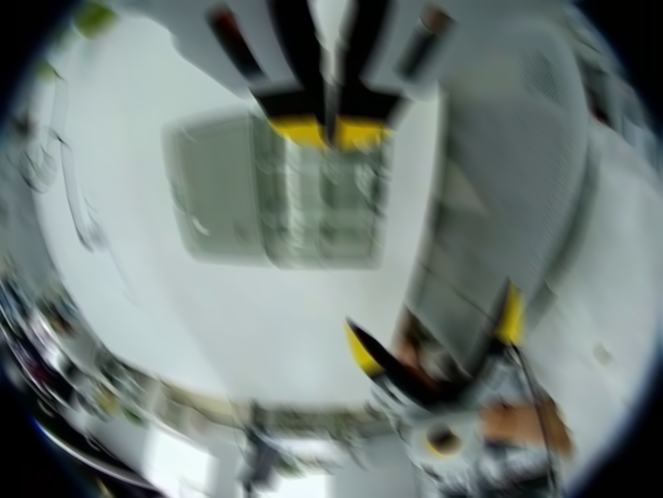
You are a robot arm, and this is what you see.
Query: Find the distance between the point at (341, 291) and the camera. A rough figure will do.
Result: about 13 in
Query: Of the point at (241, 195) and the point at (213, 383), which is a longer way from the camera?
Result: the point at (213, 383)
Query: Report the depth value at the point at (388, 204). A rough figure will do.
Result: about 10 in
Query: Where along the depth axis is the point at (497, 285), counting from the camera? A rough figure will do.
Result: about 8 in
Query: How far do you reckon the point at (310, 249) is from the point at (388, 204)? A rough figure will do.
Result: about 4 in
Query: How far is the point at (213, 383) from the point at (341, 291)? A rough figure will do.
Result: about 22 in
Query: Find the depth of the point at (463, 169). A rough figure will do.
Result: about 9 in
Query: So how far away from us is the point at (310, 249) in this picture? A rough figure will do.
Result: about 10 in
